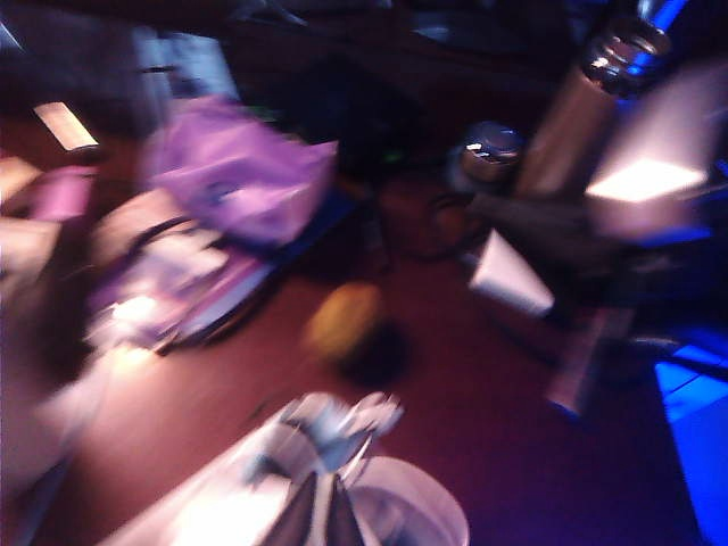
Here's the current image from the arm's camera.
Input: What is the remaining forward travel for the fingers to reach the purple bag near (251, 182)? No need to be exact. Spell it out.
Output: Thirty-seven centimetres.
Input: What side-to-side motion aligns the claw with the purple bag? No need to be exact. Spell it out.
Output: Left by ten centimetres.
